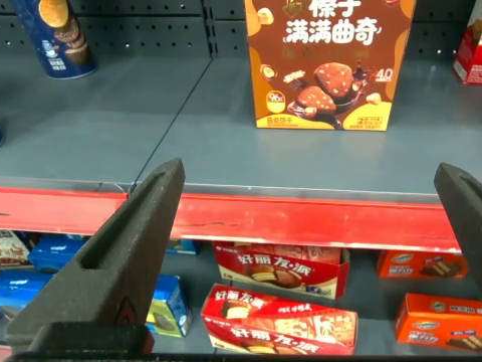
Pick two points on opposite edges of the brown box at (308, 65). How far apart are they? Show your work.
Physical size ~ 13.6 cm
Edges: (250, 65), (401, 65)
Size in the image = 401 - 250 = 151 px
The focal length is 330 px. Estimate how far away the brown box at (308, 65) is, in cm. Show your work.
Depth = focal length * physical size / size in the image = 330 * 13.6 / 151 = 29.7 cm
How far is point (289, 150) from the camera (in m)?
0.321
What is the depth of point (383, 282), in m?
0.687
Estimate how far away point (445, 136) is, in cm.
33.7
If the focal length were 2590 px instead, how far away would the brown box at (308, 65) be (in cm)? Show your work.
Depth = focal length * physical size / size in the image = 2590 * 13.6 / 151 = 233.3 cm
